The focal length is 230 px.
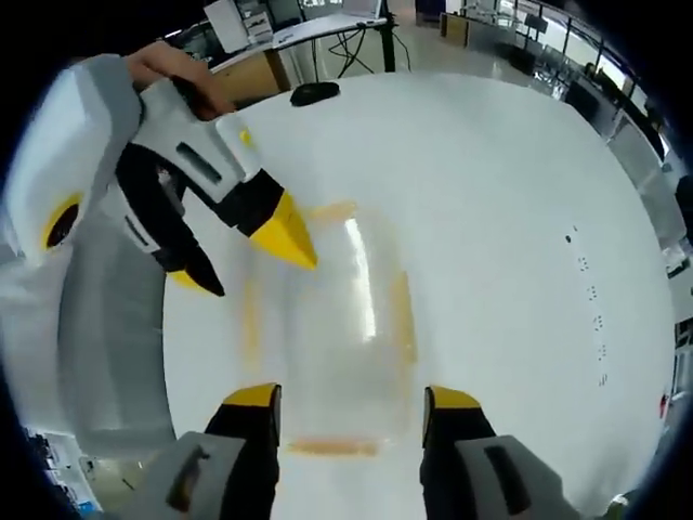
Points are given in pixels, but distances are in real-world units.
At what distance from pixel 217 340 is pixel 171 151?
8.84 inches

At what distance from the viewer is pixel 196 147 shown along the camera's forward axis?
6.5cm

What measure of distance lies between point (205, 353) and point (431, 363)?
0.253 metres

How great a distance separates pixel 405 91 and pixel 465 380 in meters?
0.495

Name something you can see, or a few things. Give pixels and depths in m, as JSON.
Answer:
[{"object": "container", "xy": [325, 325], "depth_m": 0.217}]

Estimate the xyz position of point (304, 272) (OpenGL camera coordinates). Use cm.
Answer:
(-4.6, 0.5, -23.8)

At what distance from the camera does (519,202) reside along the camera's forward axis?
22.7 centimetres

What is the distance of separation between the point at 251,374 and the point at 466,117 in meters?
0.502

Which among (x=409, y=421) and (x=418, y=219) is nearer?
(x=409, y=421)

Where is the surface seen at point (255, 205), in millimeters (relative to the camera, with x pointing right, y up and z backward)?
(-41, 32, -92)

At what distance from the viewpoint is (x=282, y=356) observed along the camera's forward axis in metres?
0.213

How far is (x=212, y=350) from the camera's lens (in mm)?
225

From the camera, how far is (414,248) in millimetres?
229

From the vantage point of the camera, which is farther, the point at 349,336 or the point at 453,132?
the point at 453,132

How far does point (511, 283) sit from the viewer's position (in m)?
0.200

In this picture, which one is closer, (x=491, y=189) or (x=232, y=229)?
(x=491, y=189)

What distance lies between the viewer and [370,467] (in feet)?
0.541

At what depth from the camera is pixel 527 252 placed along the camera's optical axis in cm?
20.6
